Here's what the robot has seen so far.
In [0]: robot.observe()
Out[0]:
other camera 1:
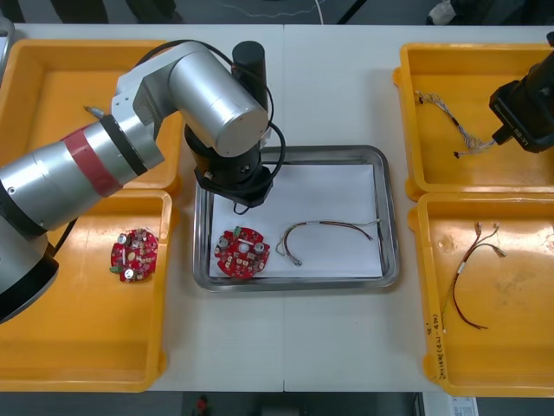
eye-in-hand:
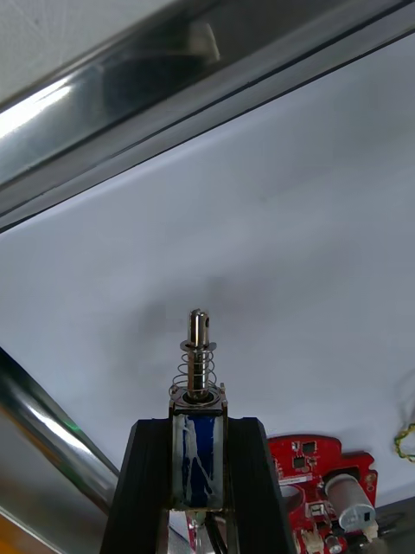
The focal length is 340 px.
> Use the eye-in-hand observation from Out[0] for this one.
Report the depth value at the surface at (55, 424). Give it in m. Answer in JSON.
{"answer_m": 0.13}
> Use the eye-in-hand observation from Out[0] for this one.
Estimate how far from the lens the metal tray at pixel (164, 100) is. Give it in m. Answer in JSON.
{"answer_m": 0.06}
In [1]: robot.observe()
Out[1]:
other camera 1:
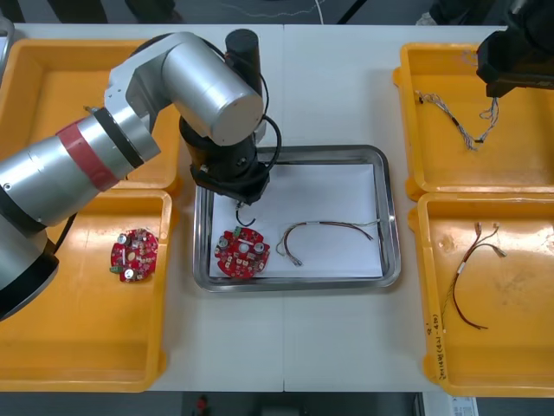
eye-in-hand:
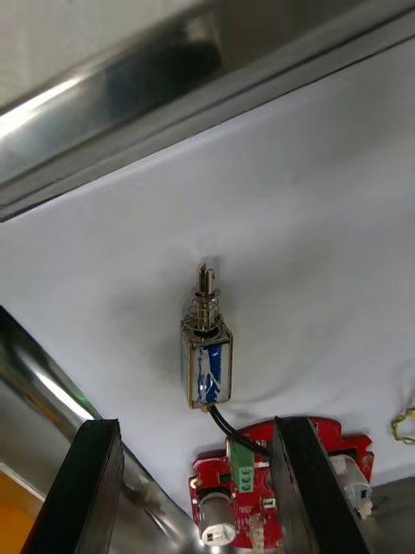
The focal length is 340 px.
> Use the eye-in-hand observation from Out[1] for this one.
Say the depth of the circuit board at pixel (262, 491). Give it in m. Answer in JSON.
{"answer_m": 0.17}
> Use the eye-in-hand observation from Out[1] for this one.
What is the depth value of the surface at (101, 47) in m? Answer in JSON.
{"answer_m": 0.08}
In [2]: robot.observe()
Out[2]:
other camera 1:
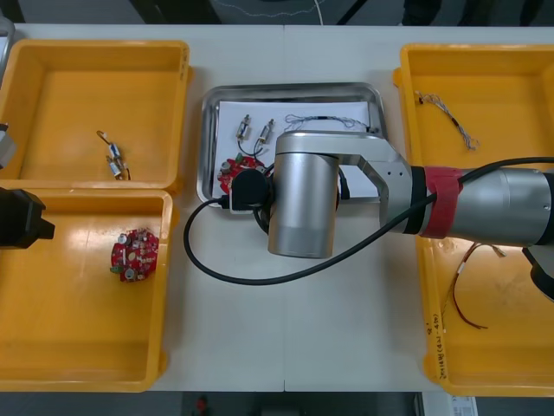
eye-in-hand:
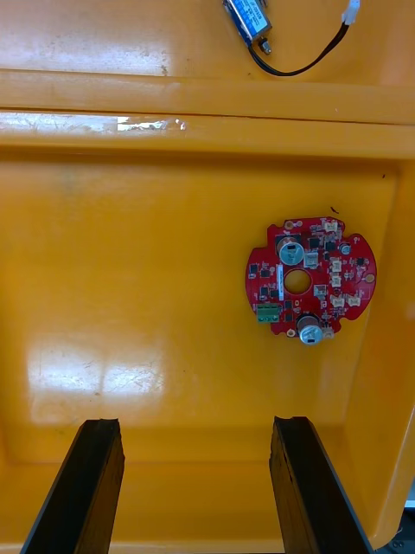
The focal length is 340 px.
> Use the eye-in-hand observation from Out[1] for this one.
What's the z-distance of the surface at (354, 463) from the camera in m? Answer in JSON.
{"answer_m": 0.16}
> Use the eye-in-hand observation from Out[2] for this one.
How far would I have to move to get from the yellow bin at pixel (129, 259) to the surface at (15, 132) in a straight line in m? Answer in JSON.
{"answer_m": 0.11}
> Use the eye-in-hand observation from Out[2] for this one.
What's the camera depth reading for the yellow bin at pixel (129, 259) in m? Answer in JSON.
{"answer_m": 0.24}
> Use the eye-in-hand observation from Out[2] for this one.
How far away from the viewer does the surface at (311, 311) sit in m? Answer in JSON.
{"answer_m": 0.25}
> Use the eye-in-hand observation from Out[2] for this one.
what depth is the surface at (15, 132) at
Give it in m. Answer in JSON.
{"answer_m": 0.15}
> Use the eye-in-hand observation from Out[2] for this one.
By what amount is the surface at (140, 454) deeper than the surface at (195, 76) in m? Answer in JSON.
{"answer_m": 0.10}
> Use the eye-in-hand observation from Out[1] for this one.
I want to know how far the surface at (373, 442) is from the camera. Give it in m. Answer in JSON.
{"answer_m": 0.17}
